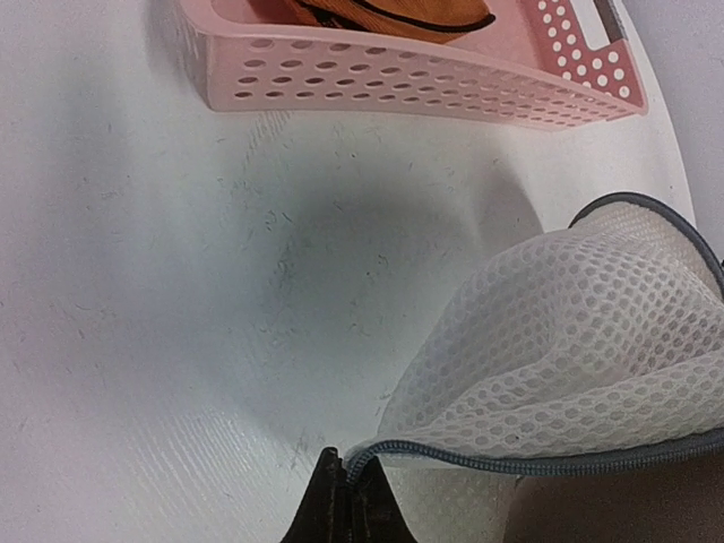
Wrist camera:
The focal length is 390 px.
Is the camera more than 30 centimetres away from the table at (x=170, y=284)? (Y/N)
N.
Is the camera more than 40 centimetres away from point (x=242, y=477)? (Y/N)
N.
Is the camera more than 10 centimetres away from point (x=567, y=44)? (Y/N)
Y.
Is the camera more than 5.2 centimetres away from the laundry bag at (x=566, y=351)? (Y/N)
Y.
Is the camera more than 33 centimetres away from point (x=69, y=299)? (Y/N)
N.
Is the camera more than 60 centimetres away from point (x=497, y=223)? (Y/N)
N.
